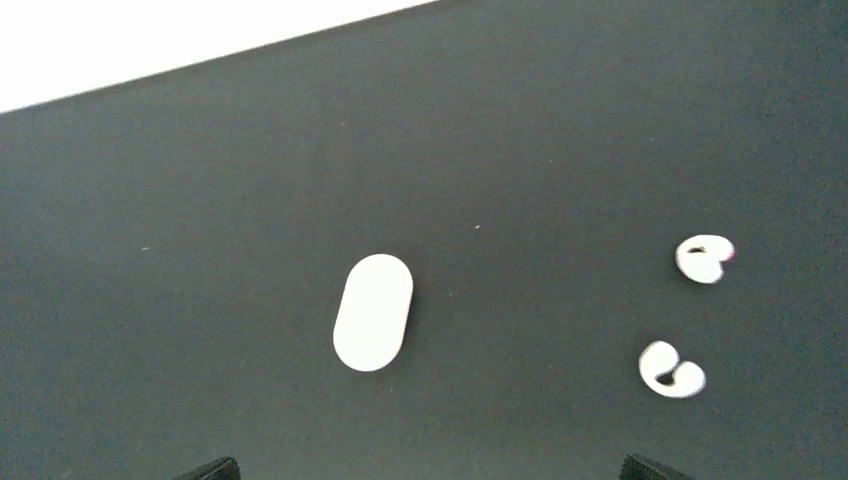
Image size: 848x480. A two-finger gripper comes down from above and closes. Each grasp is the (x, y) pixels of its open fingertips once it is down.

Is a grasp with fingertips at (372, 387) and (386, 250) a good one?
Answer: Yes

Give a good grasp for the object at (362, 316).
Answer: [[329, 308], [428, 322]]

